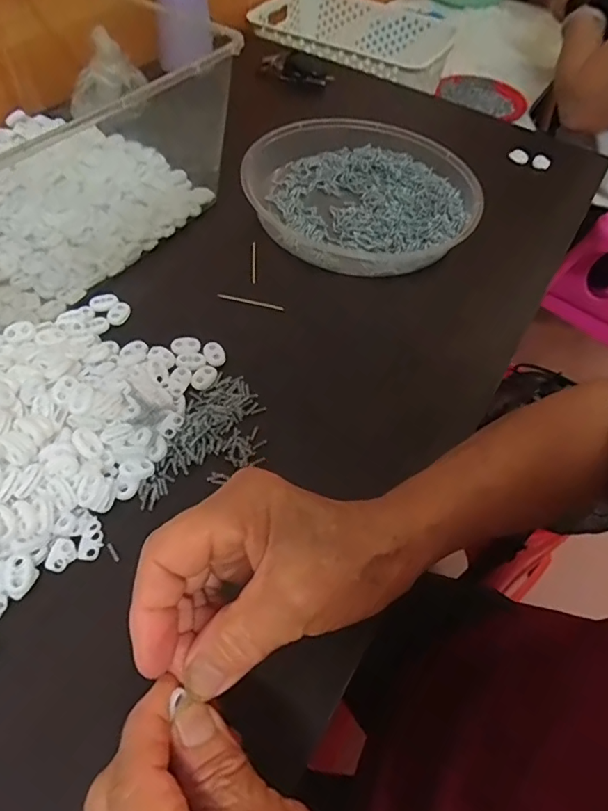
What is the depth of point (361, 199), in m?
0.498
